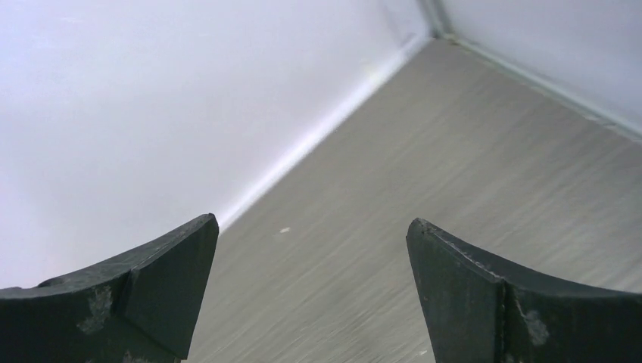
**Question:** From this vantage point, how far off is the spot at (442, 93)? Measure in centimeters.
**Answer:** Around 48.1 centimeters.

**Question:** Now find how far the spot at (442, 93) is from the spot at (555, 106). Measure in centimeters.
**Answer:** They're about 14.6 centimeters apart.

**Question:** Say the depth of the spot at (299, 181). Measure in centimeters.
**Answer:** Roughly 58.0 centimeters from the viewpoint.

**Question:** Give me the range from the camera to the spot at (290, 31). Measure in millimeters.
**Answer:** It's about 481 millimeters away.

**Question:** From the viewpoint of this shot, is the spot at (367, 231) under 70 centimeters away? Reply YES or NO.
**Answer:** YES.

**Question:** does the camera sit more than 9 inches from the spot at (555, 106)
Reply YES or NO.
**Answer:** YES.

